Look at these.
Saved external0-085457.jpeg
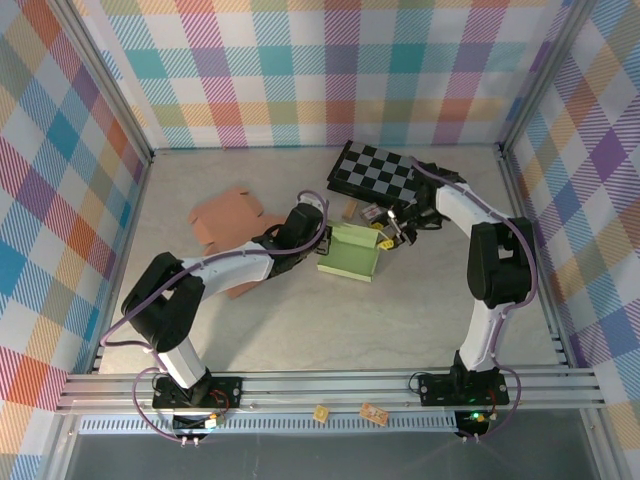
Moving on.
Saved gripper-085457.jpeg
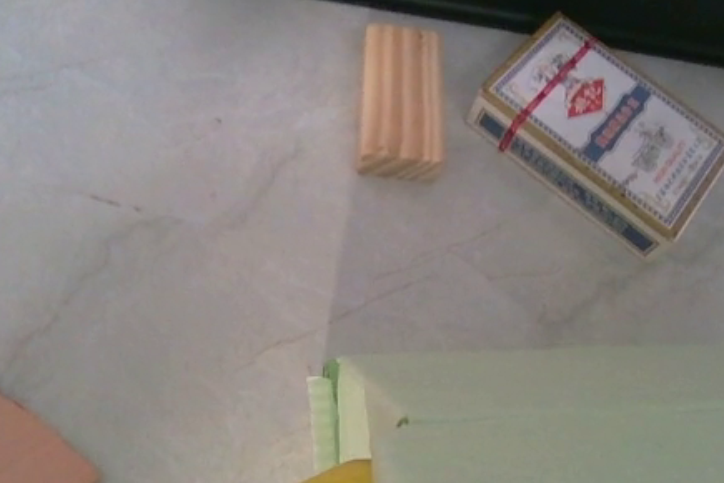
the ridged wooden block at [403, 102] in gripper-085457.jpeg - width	0.030 metres
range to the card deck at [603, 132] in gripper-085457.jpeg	0.241 metres
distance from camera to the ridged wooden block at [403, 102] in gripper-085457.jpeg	0.237 metres
